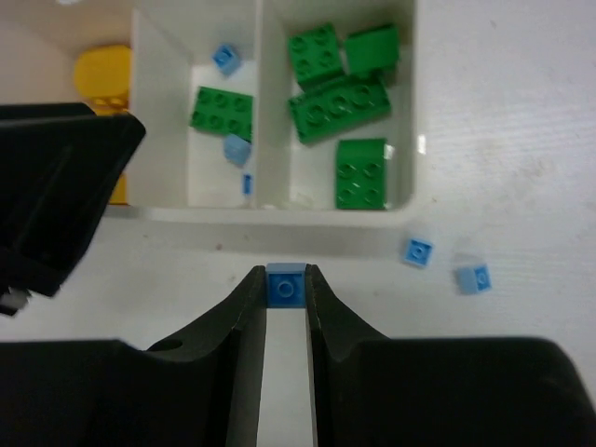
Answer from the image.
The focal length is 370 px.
- Judging by depth from the camera, is the blue brick near 284,277 farther or closer than the green lego brick near 222,112?
- closer
- Hey, can you tell me if the light blue lego near 226,58 is narrower than 4 centimeters? (Y/N)
- Y
- Relative to the light blue lego near 226,58, is the blue brick near 284,277 farther from or closer to the camera?
- closer
- Toward the blue brick near 284,277, does the green lego brick near 222,112 need to move up or down in the image?
- down
- Say whether the blue brick near 284,277 appears up or down from the light blue lego near 226,58 in the image.
- down
